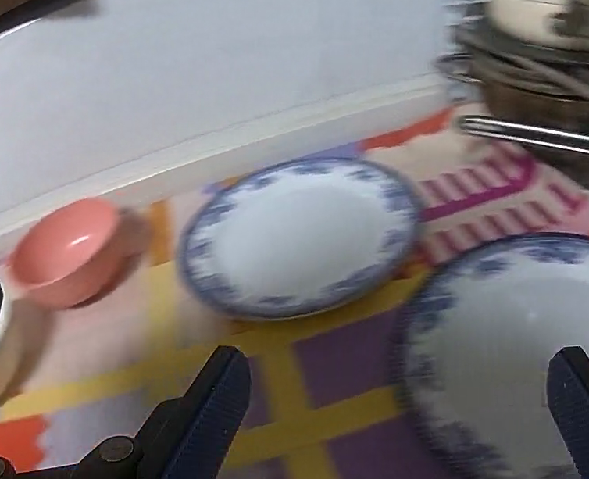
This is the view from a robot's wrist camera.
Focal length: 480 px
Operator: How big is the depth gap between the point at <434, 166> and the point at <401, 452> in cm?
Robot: 21.7cm
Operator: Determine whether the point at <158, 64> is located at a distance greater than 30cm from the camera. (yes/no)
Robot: yes
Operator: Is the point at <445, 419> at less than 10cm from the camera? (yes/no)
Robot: no
